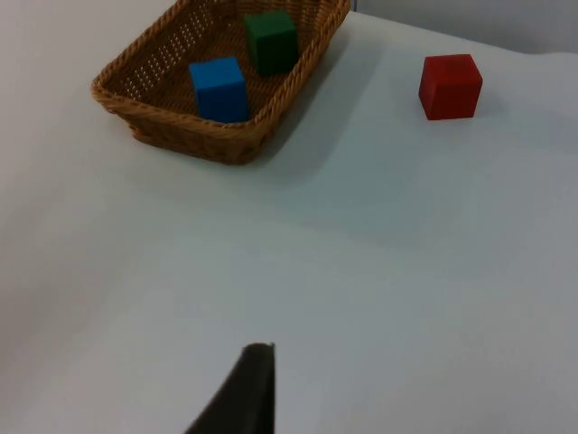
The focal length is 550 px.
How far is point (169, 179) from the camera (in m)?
0.557
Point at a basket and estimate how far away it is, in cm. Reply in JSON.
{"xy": [143, 86], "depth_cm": 61.0}
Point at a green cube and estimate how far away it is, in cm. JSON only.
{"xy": [272, 32], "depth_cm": 61.7}
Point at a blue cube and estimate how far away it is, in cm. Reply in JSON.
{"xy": [219, 85], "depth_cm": 55.1}
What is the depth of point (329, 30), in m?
0.613
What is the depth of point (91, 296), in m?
0.467
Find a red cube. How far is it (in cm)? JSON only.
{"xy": [450, 86], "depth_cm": 57.2}
